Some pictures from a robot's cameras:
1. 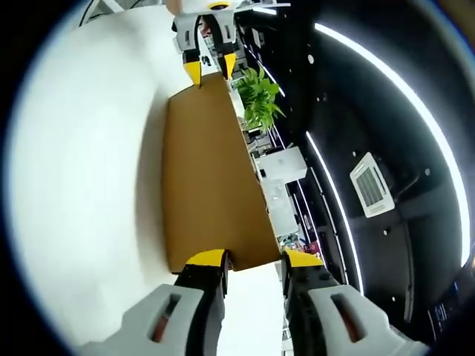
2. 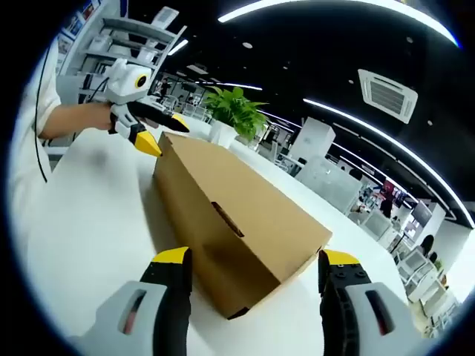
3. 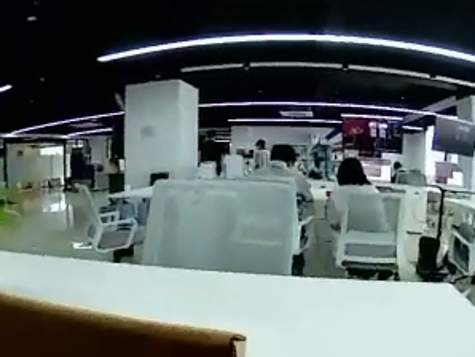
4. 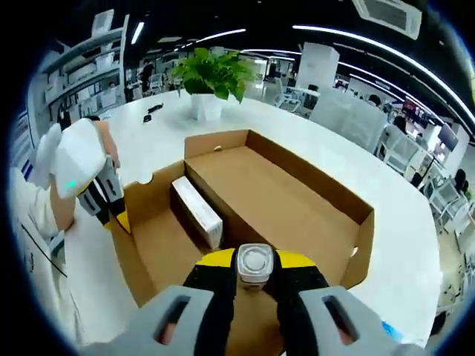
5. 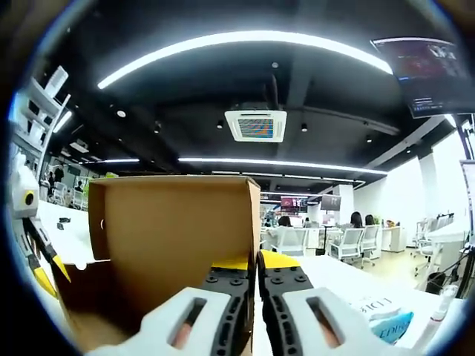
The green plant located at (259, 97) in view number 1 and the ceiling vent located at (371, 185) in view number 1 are 232.7 cm apart.
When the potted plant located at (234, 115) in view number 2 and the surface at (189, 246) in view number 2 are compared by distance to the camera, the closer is the surface at (189, 246) in view number 2.
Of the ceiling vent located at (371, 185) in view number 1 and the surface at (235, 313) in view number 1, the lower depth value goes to the surface at (235, 313) in view number 1.
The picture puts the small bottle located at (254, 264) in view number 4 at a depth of 10.1 cm.
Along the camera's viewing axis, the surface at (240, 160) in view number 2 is 32.8 cm out.
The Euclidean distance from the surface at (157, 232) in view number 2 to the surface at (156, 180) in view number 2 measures 12.2 cm.
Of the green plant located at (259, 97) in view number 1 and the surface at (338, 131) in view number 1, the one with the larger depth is the surface at (338, 131) in view number 1.
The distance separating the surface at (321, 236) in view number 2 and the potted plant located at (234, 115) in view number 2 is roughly 68.2 cm.
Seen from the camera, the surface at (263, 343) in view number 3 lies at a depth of 51.4 cm.
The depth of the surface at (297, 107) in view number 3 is 527.1 cm.
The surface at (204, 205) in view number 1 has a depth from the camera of 13.9 cm.
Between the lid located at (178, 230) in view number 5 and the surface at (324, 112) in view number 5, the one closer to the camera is the lid located at (178, 230) in view number 5.
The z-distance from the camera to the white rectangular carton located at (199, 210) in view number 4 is 20.9 cm.
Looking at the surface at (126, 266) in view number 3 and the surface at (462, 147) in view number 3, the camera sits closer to the surface at (126, 266) in view number 3.
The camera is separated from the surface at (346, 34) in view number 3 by 334.5 cm.
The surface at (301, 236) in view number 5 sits 240.7 cm from the camera.
